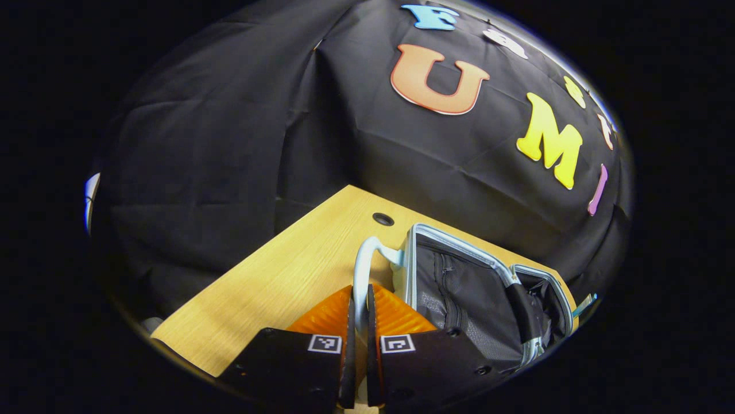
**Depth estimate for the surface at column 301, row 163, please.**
52.8 centimeters

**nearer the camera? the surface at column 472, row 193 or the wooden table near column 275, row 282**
The wooden table near column 275, row 282

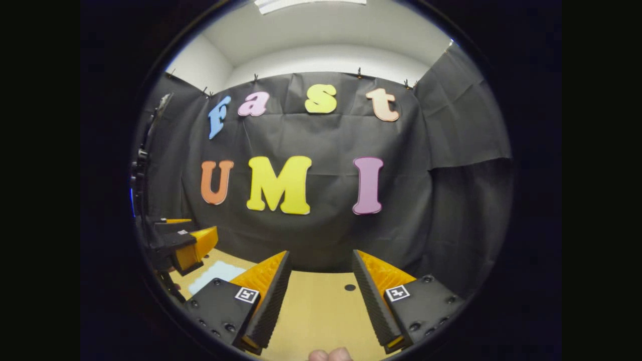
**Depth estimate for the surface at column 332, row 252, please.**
90.4 centimeters

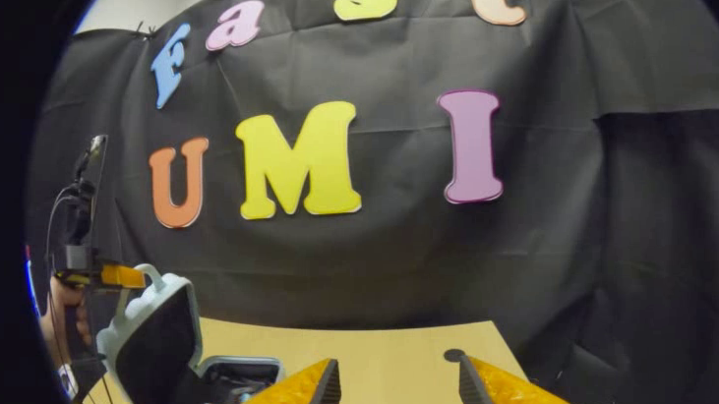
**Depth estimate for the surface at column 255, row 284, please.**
97.6 centimeters

